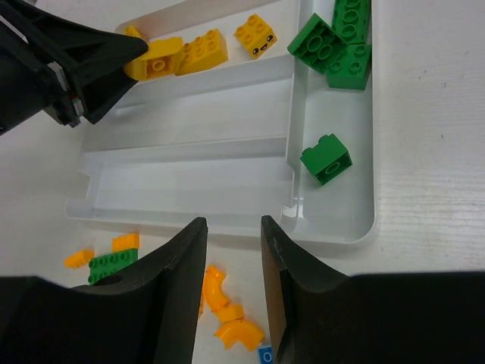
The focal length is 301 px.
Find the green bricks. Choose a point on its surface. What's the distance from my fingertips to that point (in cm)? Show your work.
Where the fingertips would meet: pixel (233, 222), depth ≈ 14.9 cm
Green bricks: pixel (326, 159), depth ≈ 22.3 cm
Forward = object depth - fingertip depth = 22.3 - 14.9 = 7.4 cm
Right of the fingertips ≈ 6.6 cm
Down from the fingertips ≈ -3.7 cm
Straight-line distance = √(forward² + right² + down²) = √(7.4² + 6.6² + (-3.7)²) = 10.6 cm
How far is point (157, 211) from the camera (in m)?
0.323
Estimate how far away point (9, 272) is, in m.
0.416
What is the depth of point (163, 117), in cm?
35.8
